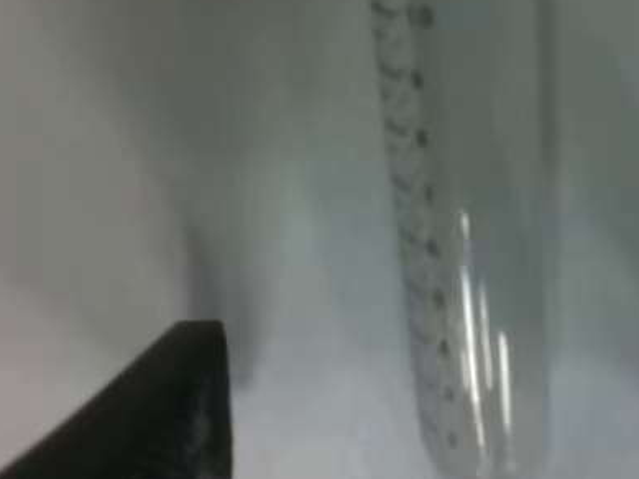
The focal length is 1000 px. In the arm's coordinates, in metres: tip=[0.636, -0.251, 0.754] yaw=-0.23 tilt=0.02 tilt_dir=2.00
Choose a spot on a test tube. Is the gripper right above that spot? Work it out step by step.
Test tube: at (445, 153)
Going straight down, the gripper lands at: (458, 343)
Offset right in the image ≈ -0.002 m
Offset up in the image ≈ 0.026 m
Image right, in the arm's axes = (cos(yaw), sin(yaw)) = (cos(-0.23), sin(-0.23)) = (0.974, -0.228)
Image up, in the arm's axes = (-sin(yaw), cos(yaw)) = (0.228, 0.974)
Move = offset right · image right + offset up · image up = -0.002 · (0.974, -0.228) + 0.026 · (0.228, 0.974) = (0.004, 0.026) m
Target = tip + move = (0.636, -0.251) + (0.004, 0.026) = (0.640, -0.225) m
Length of the move = √(0.004² + 0.026²) = 0.026 m
Lined up (within 0.02 m)? 0.026 ≥ 0.02, so no
